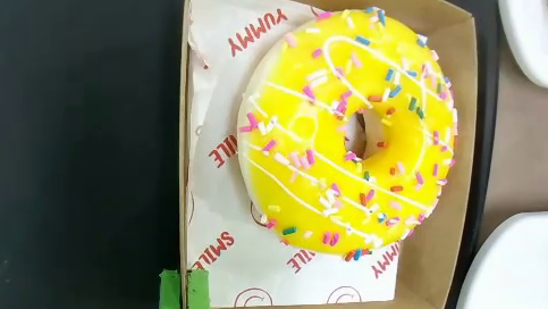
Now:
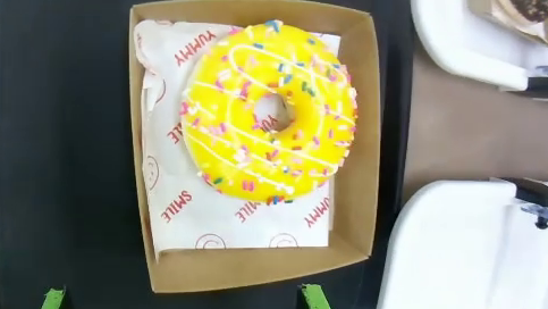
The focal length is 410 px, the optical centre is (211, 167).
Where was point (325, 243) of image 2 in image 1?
[390, 296]
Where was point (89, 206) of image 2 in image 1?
[94, 252]
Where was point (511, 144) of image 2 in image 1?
out of view
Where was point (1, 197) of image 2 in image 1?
out of view
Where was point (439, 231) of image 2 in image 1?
[508, 267]
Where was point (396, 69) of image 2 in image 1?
[480, 78]
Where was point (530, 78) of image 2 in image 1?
out of view
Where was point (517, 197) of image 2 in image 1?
out of view
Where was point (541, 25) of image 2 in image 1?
out of view
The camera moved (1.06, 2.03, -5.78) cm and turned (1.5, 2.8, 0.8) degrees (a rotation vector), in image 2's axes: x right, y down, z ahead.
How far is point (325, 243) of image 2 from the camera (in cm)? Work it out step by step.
In image 1: (390, 296)
Lens distortion: too large to triangulate
Depth ≈ 24.8 cm
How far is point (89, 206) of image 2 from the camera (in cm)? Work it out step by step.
In image 1: (94, 252)
Lens distortion: small
With the camera's turn undone = (94, 252) rotated by (-1.5, -2.8, -0.8) degrees = (73, 266)
Shift in y = 266 − 206 = 60 px
Pixels from centre = 266 − 167 = 99 px
Depth = (focal length × move down − pixels from centre × move ahead) ÷ shift = (410 × 2.03 − 99 × (-5.78)) ÷ 60 = (832.3 − (-572.22)) ÷ 60 = 1404.52 ÷ 60 = 23.4 cm
